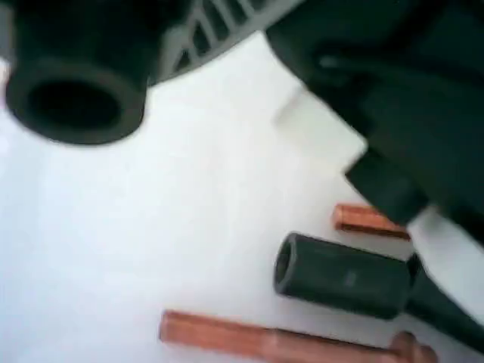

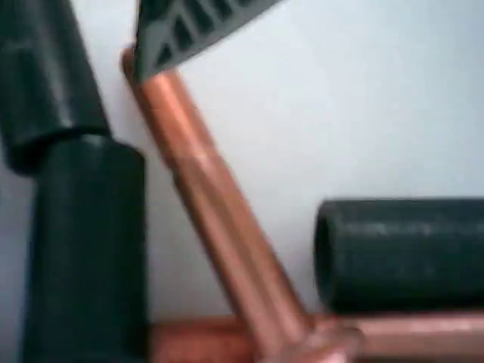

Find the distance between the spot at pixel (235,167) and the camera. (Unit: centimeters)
approx. 16.3 cm

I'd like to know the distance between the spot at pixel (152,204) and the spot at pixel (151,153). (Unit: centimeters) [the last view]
approx. 2.7 cm

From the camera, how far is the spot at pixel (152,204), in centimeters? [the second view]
approx. 16.8 cm

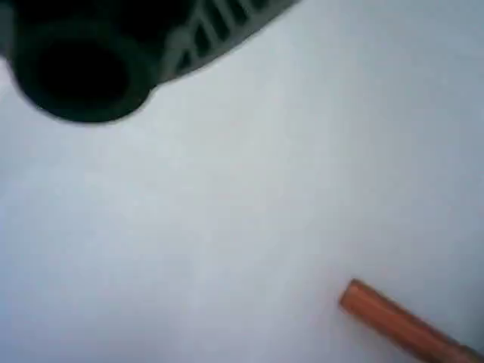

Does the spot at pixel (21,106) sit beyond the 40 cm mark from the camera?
no

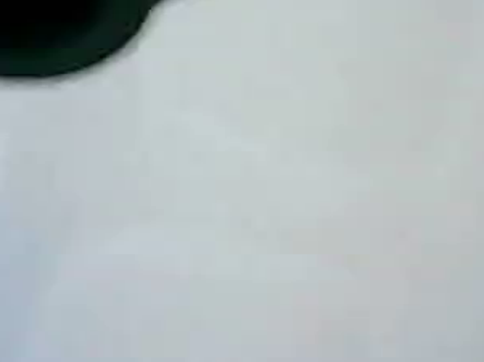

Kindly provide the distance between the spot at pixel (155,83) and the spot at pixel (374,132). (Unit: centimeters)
approx. 7.6 cm

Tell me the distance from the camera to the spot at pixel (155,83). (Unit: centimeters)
approx. 25.4 cm

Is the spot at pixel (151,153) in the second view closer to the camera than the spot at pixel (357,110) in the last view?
yes

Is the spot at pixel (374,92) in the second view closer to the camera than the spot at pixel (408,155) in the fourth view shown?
yes

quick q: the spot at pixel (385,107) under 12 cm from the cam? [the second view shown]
no

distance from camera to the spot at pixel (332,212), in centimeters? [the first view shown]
approx. 23.9 cm

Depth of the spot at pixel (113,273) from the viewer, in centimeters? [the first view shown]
approx. 25.6 cm

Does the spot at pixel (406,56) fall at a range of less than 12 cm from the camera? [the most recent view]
no

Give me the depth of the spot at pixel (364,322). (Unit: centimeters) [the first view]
approx. 25.8 cm

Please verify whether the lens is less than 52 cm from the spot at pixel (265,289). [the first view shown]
yes

